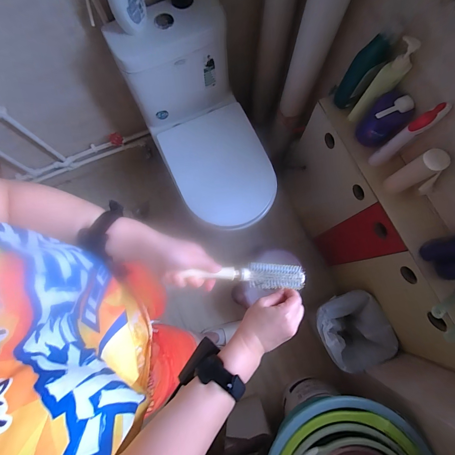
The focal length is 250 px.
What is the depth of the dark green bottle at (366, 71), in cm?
68.1
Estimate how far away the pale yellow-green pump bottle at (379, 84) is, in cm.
64.8
